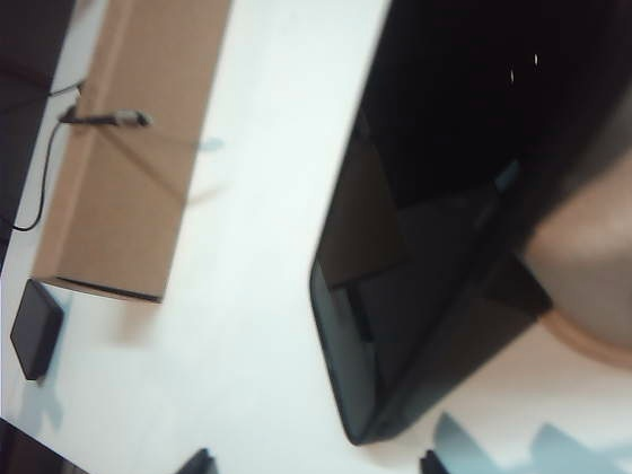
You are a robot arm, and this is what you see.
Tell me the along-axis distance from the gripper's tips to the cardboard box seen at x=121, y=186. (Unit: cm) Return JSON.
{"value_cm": 24.6}
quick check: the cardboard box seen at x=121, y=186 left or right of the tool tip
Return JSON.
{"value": "left"}
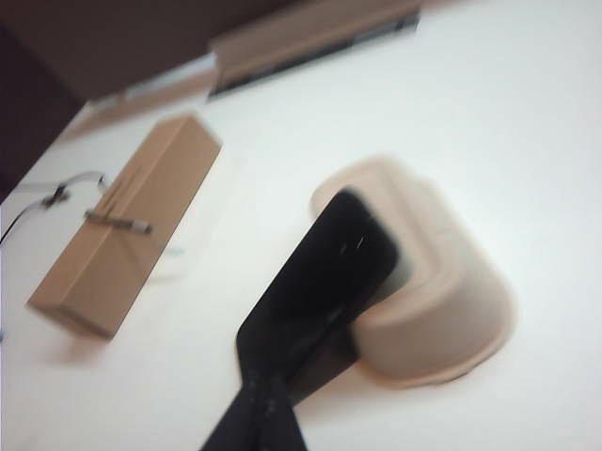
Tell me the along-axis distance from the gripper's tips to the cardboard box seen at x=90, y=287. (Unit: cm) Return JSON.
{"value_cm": 26.3}
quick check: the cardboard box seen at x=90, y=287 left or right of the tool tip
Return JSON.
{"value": "left"}
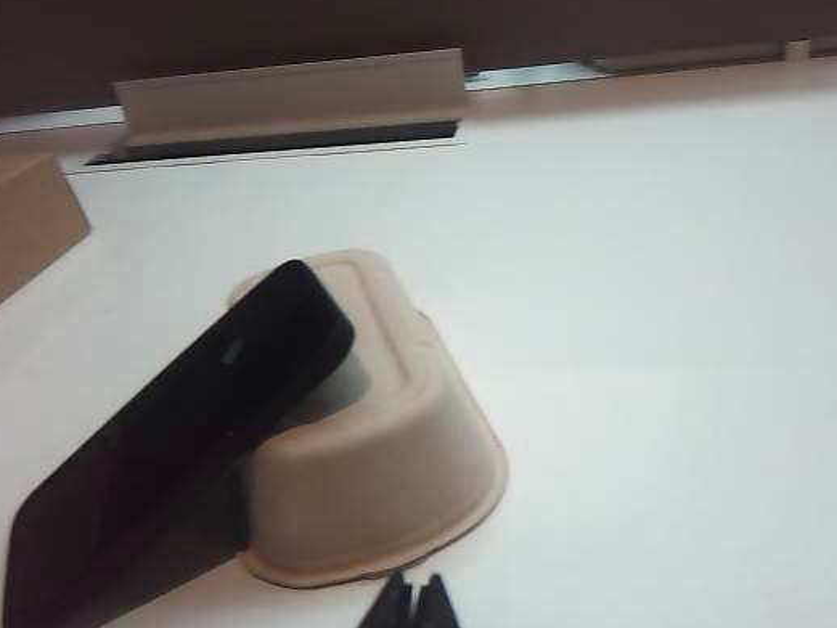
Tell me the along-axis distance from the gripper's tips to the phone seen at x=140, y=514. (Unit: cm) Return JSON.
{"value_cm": 12.0}
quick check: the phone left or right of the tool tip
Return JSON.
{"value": "left"}
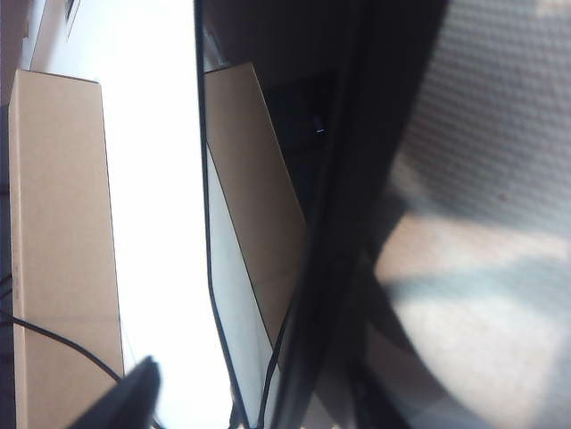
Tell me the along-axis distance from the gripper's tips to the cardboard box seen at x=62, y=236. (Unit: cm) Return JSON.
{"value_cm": 20.2}
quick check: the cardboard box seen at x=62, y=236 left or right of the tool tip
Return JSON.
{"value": "left"}
